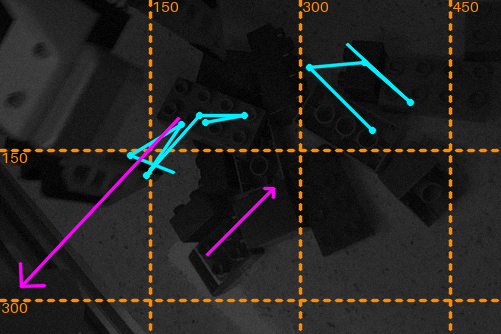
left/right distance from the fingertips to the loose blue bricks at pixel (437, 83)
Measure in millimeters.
89 right
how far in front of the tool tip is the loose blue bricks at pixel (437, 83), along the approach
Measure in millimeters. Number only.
174
